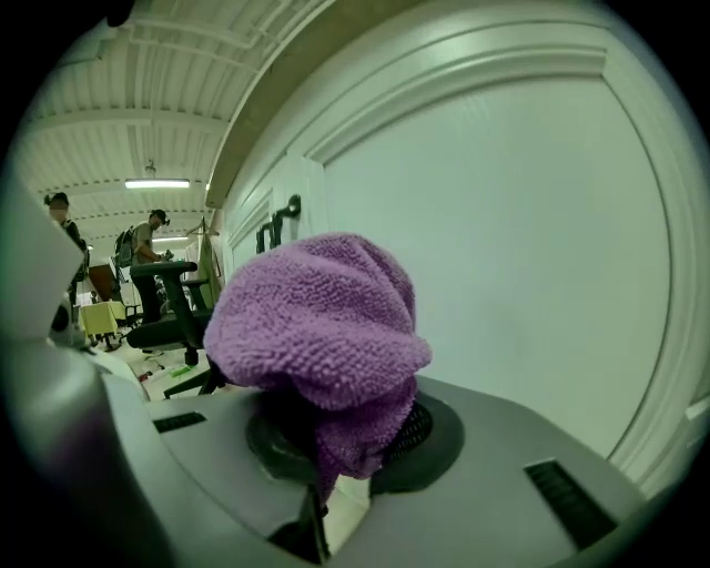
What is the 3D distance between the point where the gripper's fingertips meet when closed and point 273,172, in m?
0.211

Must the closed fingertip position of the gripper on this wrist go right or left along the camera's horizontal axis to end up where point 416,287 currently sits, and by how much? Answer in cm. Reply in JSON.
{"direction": "right", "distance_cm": 3.5}

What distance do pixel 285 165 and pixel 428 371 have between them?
211 mm

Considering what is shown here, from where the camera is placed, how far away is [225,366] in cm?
4.4

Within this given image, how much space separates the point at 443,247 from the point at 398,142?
0.063 m

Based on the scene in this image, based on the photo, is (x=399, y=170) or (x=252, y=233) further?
(x=252, y=233)

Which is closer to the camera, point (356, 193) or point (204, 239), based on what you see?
point (356, 193)

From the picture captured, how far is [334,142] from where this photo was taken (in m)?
0.098

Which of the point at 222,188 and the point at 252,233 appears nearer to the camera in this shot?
the point at 252,233

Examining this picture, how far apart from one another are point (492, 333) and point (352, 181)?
0.111m

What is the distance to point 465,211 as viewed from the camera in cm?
6.1

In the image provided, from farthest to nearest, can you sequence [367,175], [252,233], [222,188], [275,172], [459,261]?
1. [222,188]
2. [252,233]
3. [275,172]
4. [367,175]
5. [459,261]

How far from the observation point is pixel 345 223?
10.2 cm

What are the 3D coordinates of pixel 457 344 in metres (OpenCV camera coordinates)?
(0.046, 0.027, 0.069)

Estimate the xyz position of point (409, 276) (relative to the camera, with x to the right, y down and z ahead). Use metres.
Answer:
(0.025, -0.004, 0.081)

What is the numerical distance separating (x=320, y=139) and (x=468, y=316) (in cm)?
15.6

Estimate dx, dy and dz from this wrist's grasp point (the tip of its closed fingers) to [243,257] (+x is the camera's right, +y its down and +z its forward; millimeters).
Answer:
(-189, -100, 145)

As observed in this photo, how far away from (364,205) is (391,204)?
0.018 meters

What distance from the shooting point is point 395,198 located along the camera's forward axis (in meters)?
0.080

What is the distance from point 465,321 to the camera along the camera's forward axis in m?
0.066

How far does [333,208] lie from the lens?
10.7 cm

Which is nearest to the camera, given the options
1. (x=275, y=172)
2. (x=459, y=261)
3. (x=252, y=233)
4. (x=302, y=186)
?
(x=459, y=261)

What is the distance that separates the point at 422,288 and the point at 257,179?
24.7 centimetres

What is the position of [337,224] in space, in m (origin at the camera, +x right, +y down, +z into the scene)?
(-0.014, -0.040, 0.107)

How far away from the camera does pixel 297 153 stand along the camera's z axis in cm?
12.5

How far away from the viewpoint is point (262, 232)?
0.139 meters

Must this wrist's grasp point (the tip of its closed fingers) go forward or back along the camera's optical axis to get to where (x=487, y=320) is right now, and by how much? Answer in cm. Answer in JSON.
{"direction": "back", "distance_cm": 4.6}
